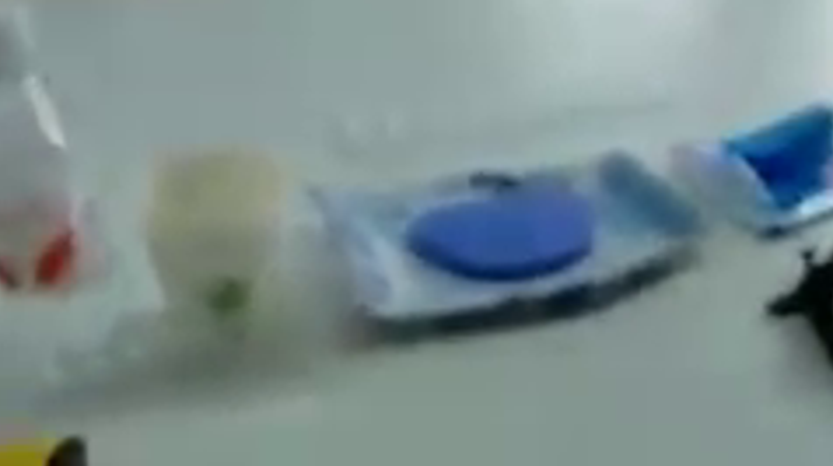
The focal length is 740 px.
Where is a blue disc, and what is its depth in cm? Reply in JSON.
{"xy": [509, 236], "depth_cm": 41.1}
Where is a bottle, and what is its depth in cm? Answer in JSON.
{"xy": [19, 183], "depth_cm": 24.0}
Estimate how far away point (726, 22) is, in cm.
84.9
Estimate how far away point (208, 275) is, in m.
0.292
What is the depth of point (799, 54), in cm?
77.3
